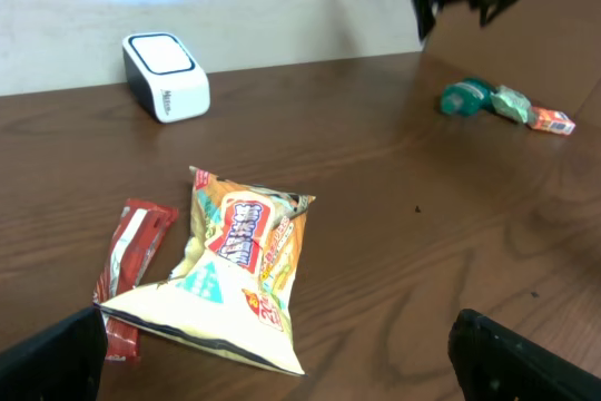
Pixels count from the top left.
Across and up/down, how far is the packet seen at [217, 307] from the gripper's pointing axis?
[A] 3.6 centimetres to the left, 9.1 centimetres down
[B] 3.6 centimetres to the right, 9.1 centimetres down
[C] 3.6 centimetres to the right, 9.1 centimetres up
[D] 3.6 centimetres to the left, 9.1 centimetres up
A

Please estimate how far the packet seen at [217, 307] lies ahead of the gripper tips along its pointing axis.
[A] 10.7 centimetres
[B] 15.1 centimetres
A

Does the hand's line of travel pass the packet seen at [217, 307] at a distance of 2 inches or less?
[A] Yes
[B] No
B

